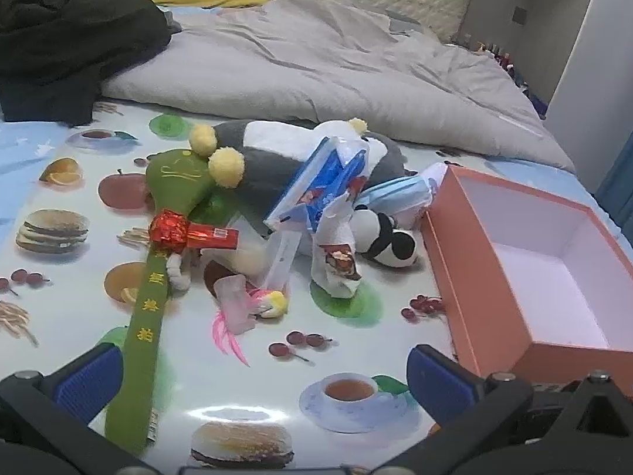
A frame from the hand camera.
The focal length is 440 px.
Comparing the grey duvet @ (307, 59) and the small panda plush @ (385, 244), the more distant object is the grey duvet.
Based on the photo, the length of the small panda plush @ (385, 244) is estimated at 98 mm.
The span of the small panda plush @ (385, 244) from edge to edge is 61 mm.
